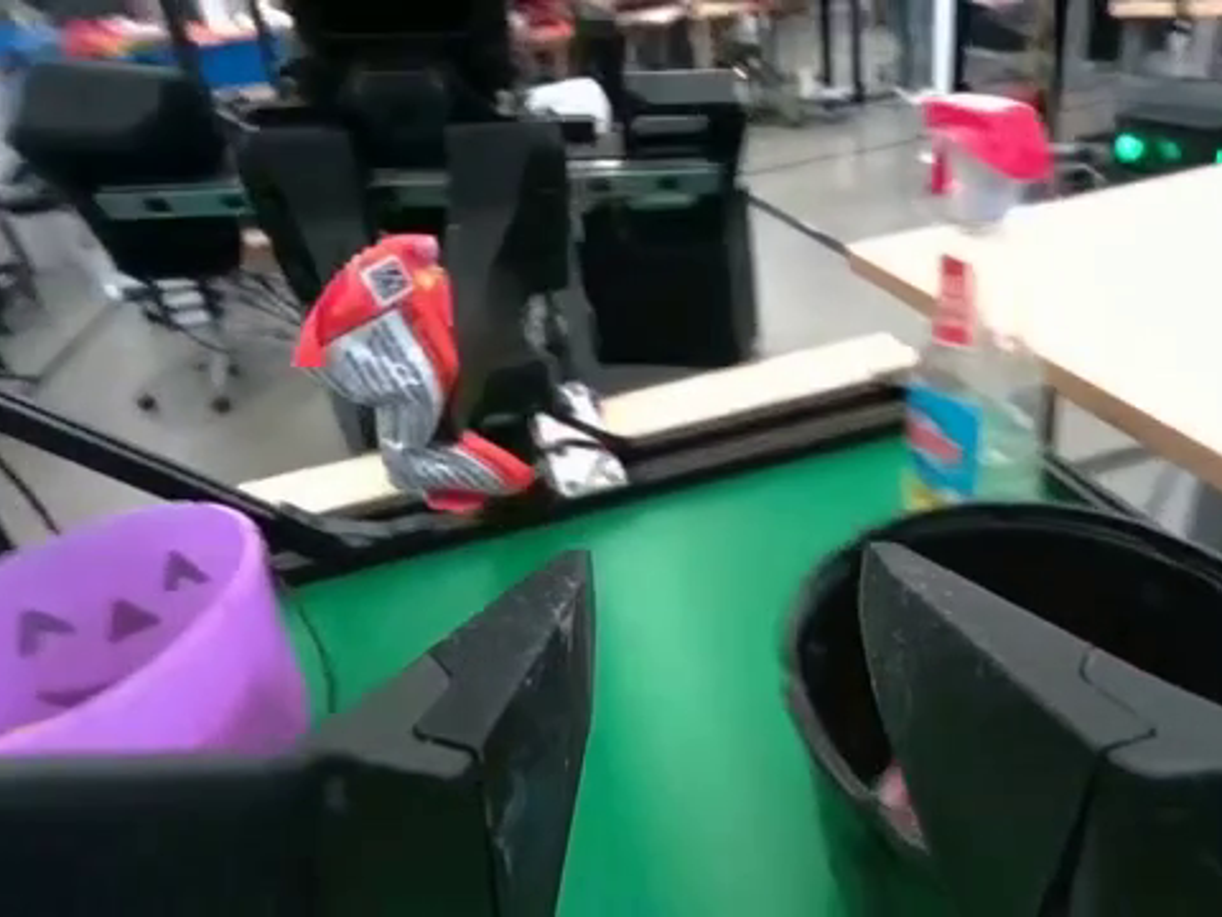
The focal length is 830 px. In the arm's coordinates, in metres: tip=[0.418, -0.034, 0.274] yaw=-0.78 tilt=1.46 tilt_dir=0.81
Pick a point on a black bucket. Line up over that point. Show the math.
Black bucket: at (1085, 564)
Going straight down, the gripper lands: below the image
Offset right in the image ≈ 0.152 m
Offset up in the image ≈ 0.196 m
Image right, in the arm's axes = (cos(yaw), sin(yaw)) = (cos(-0.78), sin(-0.78)) = (0.711, -0.703)
Image up, in the arm's axes = (-sin(yaw), cos(yaw)) = (0.703, 0.711)
Move = offset right × image right + offset up × image up = 0.152 × (0.711, -0.703) + 0.196 × (0.703, 0.711) = (0.246, 0.033) m
Goal = tip + move = (0.418, -0.034) + (0.246, 0.033) = (0.664, -0.001) m
Length of the move = √(0.246² + 0.033²) = 0.248 m
Lined up to begin with (within 0.02 m)? 0.248 ≥ 0.02, so no
